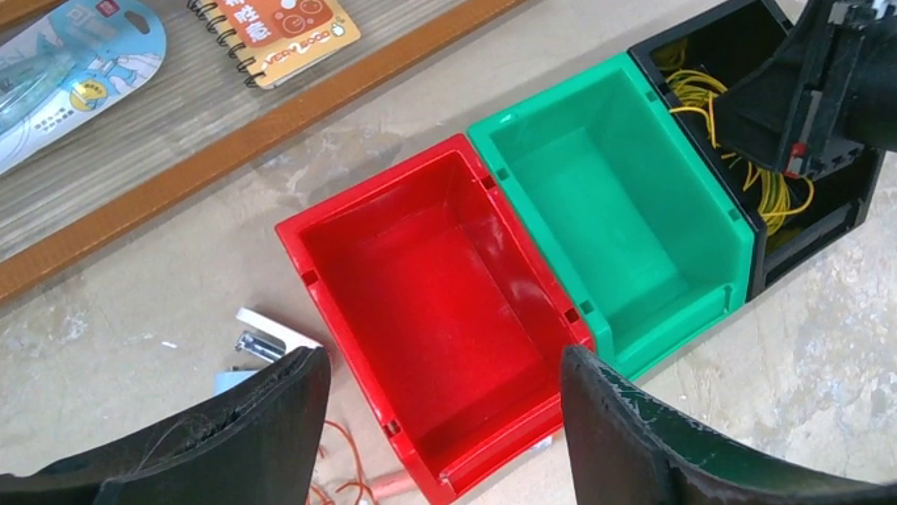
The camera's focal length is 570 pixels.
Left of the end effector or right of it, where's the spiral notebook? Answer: left
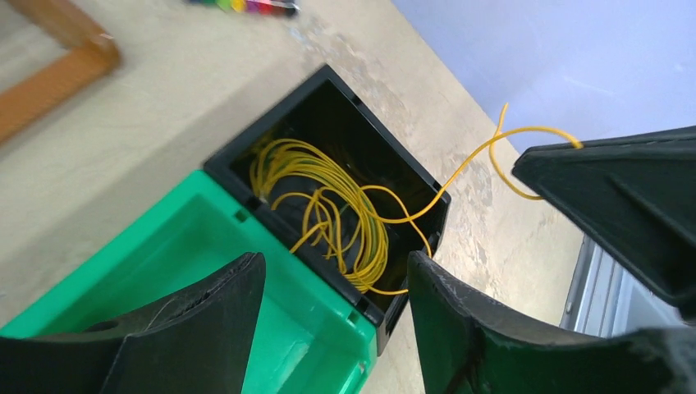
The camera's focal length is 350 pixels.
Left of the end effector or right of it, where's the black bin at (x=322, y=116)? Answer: left
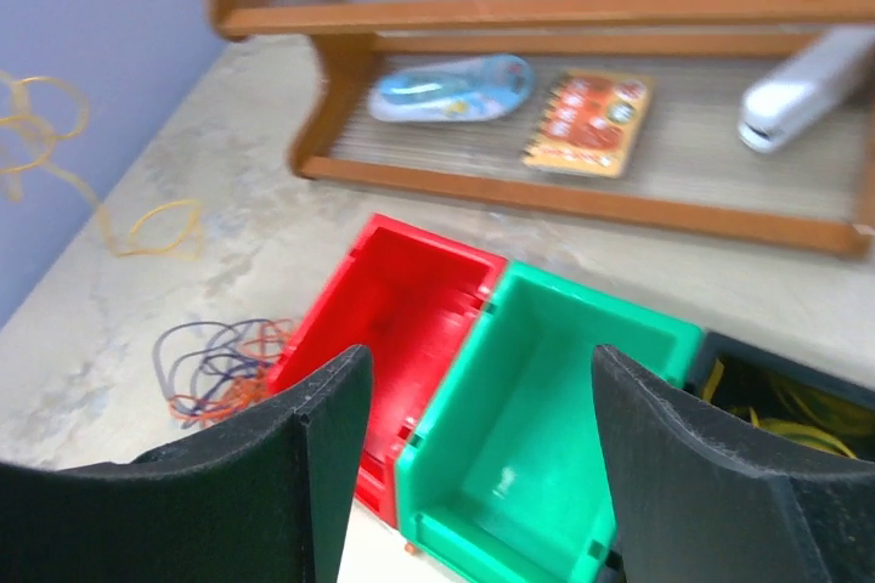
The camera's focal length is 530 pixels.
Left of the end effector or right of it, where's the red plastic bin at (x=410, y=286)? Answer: left
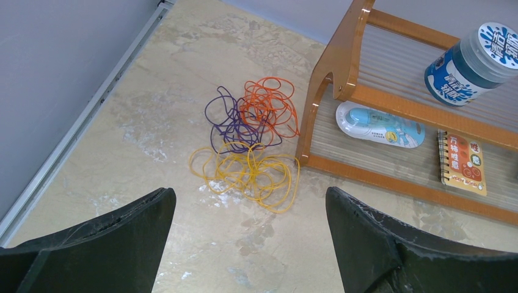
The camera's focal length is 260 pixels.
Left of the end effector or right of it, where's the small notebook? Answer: right
